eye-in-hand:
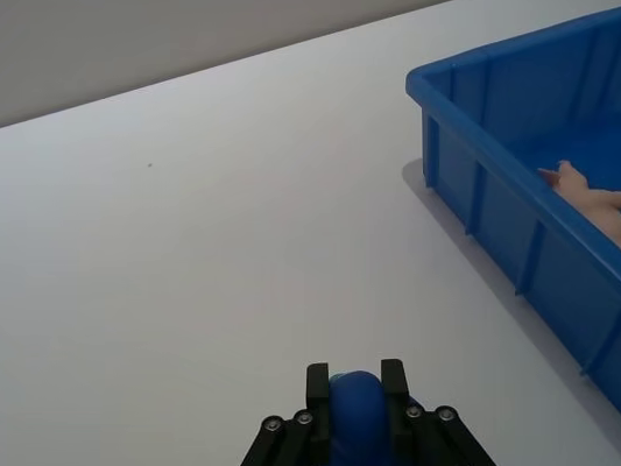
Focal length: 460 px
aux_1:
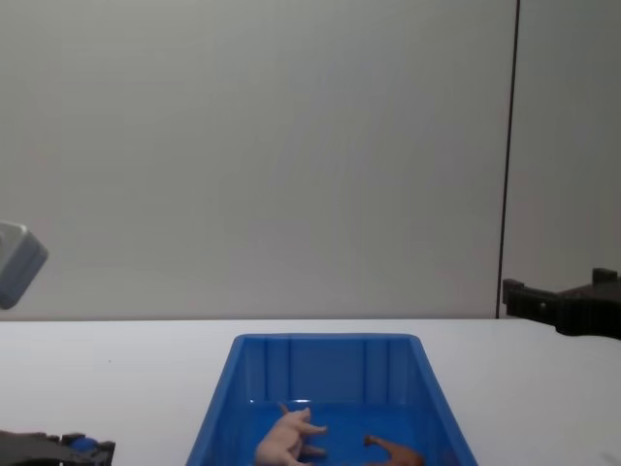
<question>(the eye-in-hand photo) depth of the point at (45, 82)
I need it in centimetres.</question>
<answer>40.9</answer>
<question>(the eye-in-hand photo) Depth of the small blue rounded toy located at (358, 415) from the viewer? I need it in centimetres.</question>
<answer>15.2</answer>
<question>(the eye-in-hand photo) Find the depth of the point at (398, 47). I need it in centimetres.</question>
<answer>41.7</answer>
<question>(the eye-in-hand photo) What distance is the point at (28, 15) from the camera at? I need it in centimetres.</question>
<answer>37.5</answer>
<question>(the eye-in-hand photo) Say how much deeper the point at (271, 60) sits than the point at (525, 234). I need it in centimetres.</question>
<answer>22.9</answer>
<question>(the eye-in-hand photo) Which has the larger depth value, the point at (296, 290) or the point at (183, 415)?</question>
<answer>point at (296, 290)</answer>
